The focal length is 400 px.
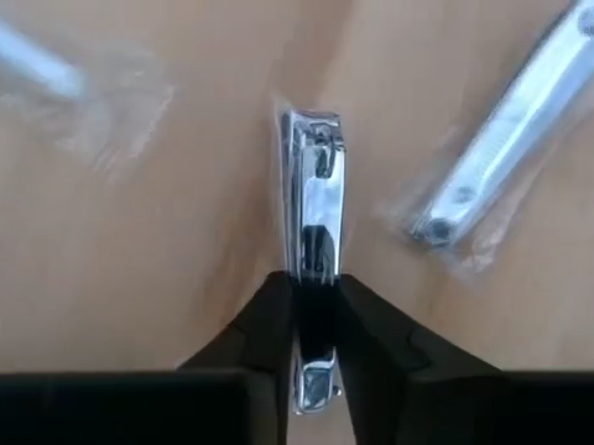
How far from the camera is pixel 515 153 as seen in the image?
125 millimetres

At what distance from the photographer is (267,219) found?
11.7cm

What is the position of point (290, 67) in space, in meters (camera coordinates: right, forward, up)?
(-0.002, 0.119, 0.046)

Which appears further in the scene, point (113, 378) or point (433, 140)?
point (433, 140)

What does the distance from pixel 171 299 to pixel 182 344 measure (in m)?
0.01

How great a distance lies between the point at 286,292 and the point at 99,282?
5.8 cm

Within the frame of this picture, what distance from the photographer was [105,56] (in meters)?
0.11

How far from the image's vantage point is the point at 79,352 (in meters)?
0.11

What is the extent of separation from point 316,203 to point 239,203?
0.092 ft

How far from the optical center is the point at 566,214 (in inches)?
5.02

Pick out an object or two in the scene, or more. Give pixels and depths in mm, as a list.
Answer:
- nail clipper (309, 216): 98 mm

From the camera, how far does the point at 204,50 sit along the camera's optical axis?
11.6 centimetres

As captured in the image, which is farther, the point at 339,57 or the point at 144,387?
the point at 339,57

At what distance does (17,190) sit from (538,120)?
156mm

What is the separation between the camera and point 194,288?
4.52 inches

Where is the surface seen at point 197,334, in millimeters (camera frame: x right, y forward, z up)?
(-29, 115, -33)

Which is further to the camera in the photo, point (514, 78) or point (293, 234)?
point (514, 78)

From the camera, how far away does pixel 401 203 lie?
0.12 m
